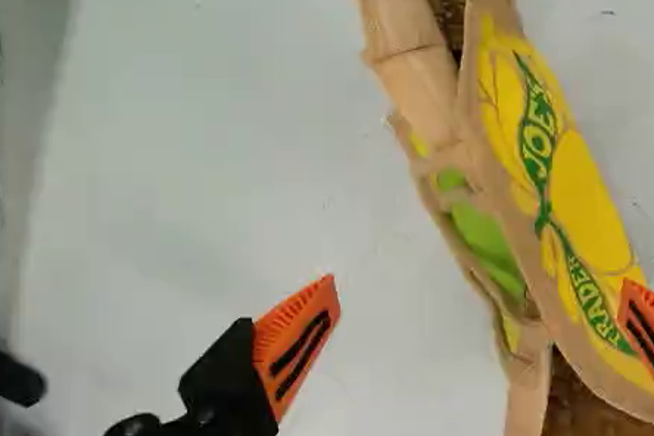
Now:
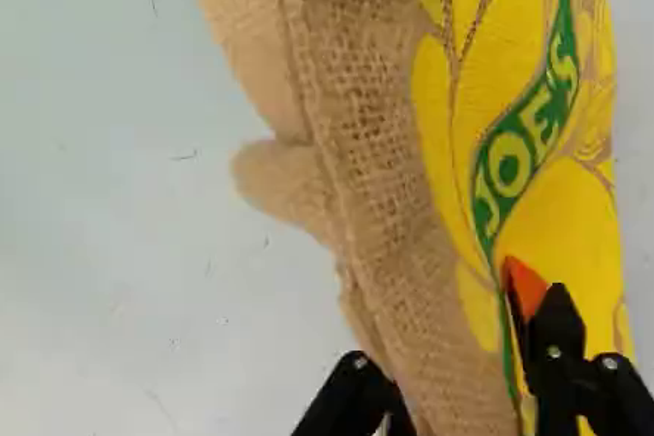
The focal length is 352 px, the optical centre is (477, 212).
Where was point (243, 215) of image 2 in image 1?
[360, 237]
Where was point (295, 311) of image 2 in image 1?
[404, 290]
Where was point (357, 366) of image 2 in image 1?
on the gripper
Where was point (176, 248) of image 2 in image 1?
[325, 269]
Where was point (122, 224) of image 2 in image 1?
[291, 263]
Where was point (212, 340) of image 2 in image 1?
[359, 324]
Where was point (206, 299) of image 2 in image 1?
[350, 297]
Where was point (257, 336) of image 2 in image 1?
[385, 313]
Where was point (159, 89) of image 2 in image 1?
[297, 176]
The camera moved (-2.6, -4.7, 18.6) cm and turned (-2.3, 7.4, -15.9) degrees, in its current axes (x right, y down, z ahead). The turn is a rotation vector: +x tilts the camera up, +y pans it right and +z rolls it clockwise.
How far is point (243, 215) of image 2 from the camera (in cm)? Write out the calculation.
In image 1: (360, 237)
Lens distortion: small
Without the rotation = (360, 237) rotated by (2.3, -7.4, 15.9) degrees = (307, 183)
Shift in x = 307 - 243 = 64 px
Pixels from centre = 307 - 477 = -170 px
Depth = (focal length × move right - pixels from centre × move ahead) / shift = (352 × (-2.6) - (-170) × 18.6) / 64 = (-915.2 - (-3162)) / 64 = 2246.8 / 64 = 35.1 cm
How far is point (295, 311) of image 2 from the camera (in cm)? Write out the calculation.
In image 1: (404, 290)
Lens distortion: small
Without the rotation = (404, 290) rotated by (2.3, -7.4, 15.9) degrees = (339, 248)
Shift in y = 248 - 311 = -63 px
Pixels from centre = 248 - 212 = 36 px
Depth = (focal length × move down - pixels from centre × move ahead) / shift = (352 × (-4.7) - 36 × 18.6) / (-63) = (-1654.4 - 669.6) / (-63) = -2324 / (-63) = 36.9 cm
